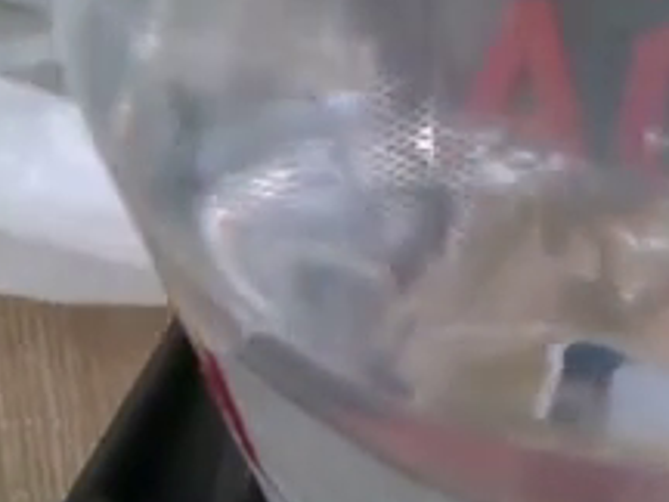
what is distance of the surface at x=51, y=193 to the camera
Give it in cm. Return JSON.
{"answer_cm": 20.2}
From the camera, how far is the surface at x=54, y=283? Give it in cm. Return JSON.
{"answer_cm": 24.7}
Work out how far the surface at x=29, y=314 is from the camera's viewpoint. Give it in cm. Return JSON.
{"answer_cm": 27.4}
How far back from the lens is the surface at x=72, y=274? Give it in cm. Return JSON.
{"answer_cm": 24.2}
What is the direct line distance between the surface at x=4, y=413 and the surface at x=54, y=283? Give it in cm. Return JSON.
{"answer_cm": 3.8}
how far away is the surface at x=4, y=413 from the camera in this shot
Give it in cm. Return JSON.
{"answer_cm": 26.0}
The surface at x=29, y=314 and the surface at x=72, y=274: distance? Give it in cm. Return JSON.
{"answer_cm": 3.9}
